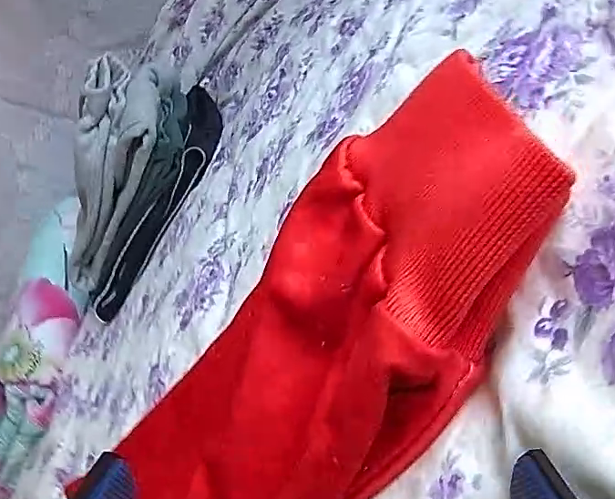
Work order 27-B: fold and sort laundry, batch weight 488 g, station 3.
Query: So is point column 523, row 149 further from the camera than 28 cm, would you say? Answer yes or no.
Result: no
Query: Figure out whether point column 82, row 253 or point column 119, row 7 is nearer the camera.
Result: point column 82, row 253
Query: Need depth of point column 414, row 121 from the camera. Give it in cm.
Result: around 15 cm
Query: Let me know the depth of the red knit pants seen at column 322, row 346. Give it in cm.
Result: around 16 cm
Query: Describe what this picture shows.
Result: A red garment with a ribbed band lies on white fabric with purple flowers, near a stack of folded grey and dark clothes, with two gripper tips at the bottom edge.
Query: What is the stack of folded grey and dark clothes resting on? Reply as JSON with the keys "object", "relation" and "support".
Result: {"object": "stack of folded clothes", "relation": "on", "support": "floral fabric"}
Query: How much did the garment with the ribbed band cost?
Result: Can't tell from the photo.
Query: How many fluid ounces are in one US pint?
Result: 16 fluid ounces
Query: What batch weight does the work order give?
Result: The work order gives a batch weight of 488 g.
